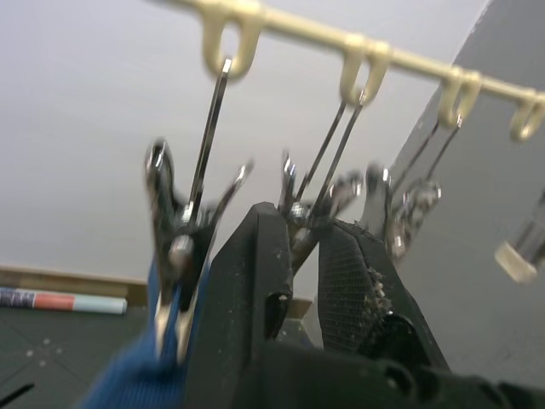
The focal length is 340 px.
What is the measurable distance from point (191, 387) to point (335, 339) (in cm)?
3.2

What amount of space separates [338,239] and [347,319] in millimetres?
22

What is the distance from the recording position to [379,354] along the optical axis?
63 millimetres

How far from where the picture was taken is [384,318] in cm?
6.3

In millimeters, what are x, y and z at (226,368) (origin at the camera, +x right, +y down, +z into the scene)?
(-8, 30, 62)

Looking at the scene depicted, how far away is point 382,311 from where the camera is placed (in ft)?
0.209

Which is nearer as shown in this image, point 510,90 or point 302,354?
point 302,354

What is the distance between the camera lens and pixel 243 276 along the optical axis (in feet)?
0.225

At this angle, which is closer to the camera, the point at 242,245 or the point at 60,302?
the point at 242,245

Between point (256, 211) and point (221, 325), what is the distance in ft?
0.110

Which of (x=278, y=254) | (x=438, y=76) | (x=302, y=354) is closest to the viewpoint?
(x=302, y=354)

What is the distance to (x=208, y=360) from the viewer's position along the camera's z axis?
64 mm

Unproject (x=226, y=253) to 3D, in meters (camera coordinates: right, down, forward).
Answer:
(-0.010, 0.012, 0.079)

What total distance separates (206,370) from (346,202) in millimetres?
71

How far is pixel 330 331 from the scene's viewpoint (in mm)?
78

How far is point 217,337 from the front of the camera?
6.6cm

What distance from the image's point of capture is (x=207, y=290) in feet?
0.233

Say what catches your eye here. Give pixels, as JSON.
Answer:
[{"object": "metal clips", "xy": [298, 209]}]
